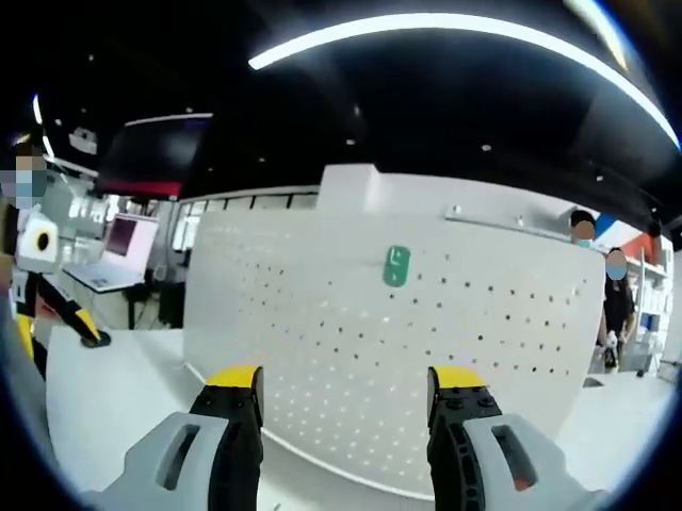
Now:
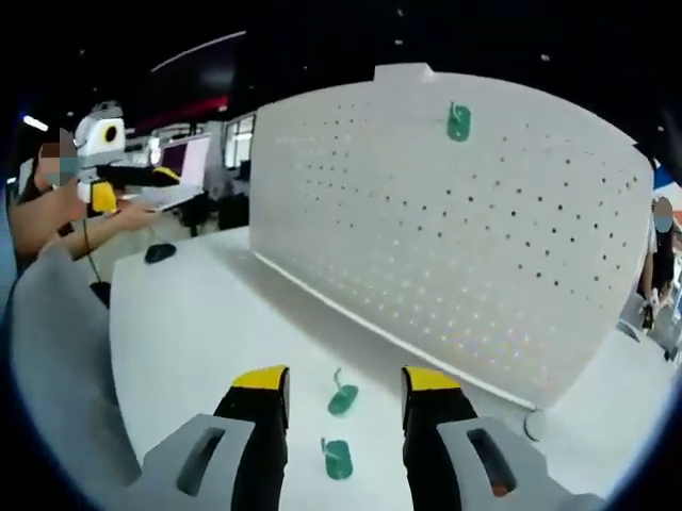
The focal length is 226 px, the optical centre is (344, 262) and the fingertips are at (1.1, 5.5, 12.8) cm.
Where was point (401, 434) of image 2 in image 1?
out of view
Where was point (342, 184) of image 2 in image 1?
[276, 310]
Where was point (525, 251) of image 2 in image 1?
[472, 367]
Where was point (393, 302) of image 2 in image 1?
[330, 425]
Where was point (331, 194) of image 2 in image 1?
[265, 320]
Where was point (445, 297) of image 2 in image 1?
[386, 420]
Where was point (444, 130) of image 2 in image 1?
[380, 274]
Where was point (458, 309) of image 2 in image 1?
[402, 430]
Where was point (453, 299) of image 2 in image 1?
[395, 422]
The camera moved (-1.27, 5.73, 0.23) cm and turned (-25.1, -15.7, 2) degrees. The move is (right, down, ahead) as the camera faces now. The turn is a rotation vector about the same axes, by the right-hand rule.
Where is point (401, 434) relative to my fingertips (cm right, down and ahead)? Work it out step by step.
In image 1: out of view, so can't triangulate
Depth by eye: about 18.6 cm
Right of the camera: about 6.1 cm
Down from the camera: about 18.6 cm
From the fingertips = (right, down, depth) - fingertips = (6.1, 18.6, 18.6) - (1.1, 5.5, 12.8) = (5.0, 13.1, 5.8) cm
If I closed now, would that point be between the fingertips? no
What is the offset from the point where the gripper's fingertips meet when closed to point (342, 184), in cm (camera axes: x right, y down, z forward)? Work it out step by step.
In image 1: (276, 310)
Lens distortion: too large to triangulate
Depth by eye: about 31.9 cm
Right of the camera: about -0.3 cm
Down from the camera: about -11.6 cm
From the fingertips = (right, down, depth) - fingertips = (-0.3, -11.6, 31.9) - (1.1, 5.5, 12.8) = (-1.4, -17.1, 19.1) cm
If I closed now, would that point be between the fingertips? no
